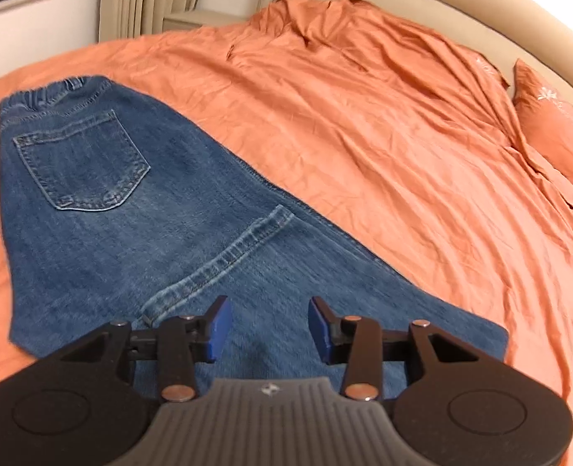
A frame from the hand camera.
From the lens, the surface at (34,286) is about 17.2 cm away.
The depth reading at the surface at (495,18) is 82.4 cm.
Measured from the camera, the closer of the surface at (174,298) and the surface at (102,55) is the surface at (174,298).
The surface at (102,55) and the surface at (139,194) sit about 49.5 cm from each other.
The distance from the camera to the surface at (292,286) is 26.5 cm.
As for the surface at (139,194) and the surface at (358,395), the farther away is the surface at (139,194).
